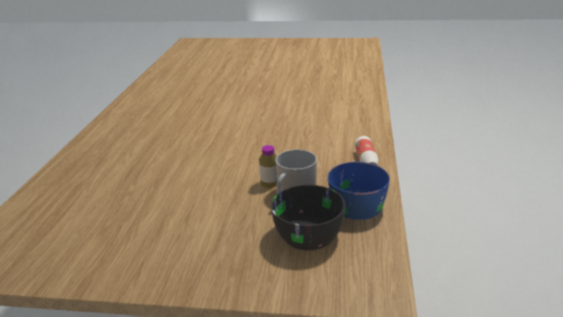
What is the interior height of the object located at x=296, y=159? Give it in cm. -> approx. 8 centimetres
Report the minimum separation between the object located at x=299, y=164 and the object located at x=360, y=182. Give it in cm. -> approx. 4 centimetres
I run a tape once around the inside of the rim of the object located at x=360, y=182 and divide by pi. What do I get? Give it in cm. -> approx. 13 centimetres
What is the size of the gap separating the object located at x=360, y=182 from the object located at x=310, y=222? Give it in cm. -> approx. 1 centimetre
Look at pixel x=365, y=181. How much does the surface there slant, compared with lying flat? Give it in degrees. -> approx. 79 degrees
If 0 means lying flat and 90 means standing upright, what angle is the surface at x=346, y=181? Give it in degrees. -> approx. 79 degrees
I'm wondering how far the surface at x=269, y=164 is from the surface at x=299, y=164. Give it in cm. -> approx. 8 centimetres
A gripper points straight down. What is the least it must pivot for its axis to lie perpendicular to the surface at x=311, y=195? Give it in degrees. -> approx. 83 degrees
